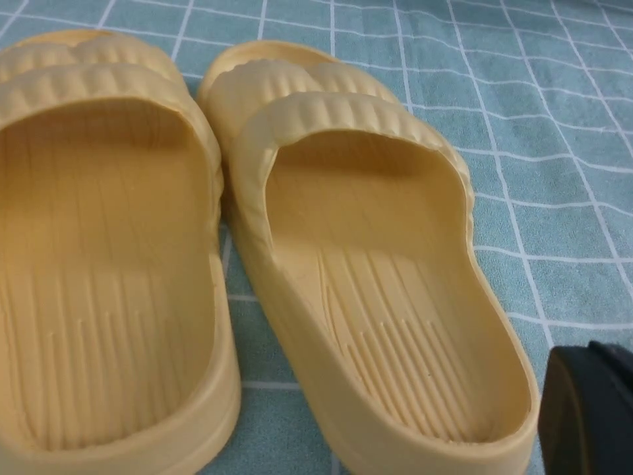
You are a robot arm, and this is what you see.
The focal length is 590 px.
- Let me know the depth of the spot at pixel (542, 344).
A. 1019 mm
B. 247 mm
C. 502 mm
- B
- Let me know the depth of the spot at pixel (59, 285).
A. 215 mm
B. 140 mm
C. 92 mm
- A
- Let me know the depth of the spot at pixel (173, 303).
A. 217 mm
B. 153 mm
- A
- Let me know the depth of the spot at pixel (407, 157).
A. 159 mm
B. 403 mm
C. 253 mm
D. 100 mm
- C
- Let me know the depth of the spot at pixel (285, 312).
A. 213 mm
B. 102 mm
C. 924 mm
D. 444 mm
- A
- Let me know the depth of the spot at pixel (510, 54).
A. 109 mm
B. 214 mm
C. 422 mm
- C
